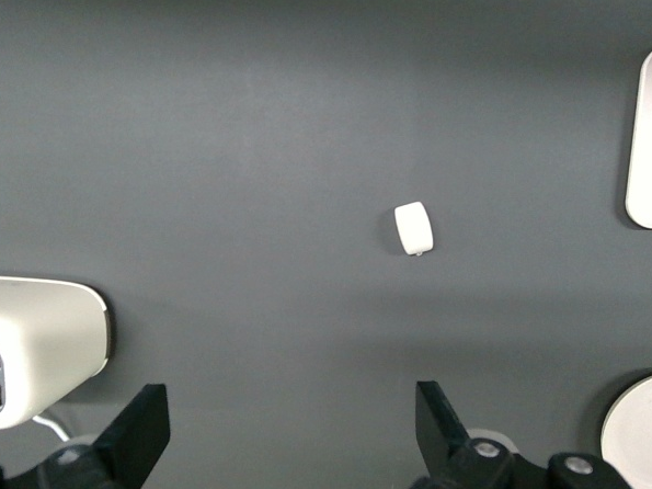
Input: Tell me which of the spot at (229, 466) and the spot at (572, 8) is more distant from the lens.
Output: the spot at (229, 466)
Input: Say the depth of the spot at (616, 416). Measure in cm.
Output: roughly 55.3 centimetres
Input: Measure the straight-line distance from the spot at (477, 202) to the spot at (1, 236). Measure in cm.
Output: roughly 64.1 centimetres
Input: how far away is the spot at (1, 236) from the camera in this shot
Measure in cm.
Output: roughly 57.4 centimetres
Input: Give me the range from the camera to the spot at (477, 202). Measure in cm.
Output: roughly 54.1 centimetres
Input: Guess how far the spot at (77, 137) is from the lens. Measure in cm.
Output: roughly 55.3 centimetres
